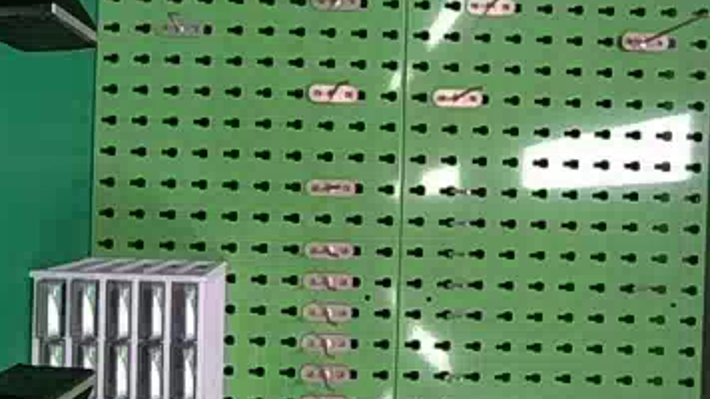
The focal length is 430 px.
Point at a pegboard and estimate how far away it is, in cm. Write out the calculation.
Position in the image: (521, 220)
Opposite edges: (96, 203), (705, 203)
Apparent span = 705 - 96 = 609 px
Actual span ≈ 98.3 cm
Distance = focal length · actual span / apparent span = 430 · 98.3 / 609 = 69.4 cm
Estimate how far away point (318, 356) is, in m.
0.694
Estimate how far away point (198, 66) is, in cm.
69.0
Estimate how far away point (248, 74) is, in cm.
69.1
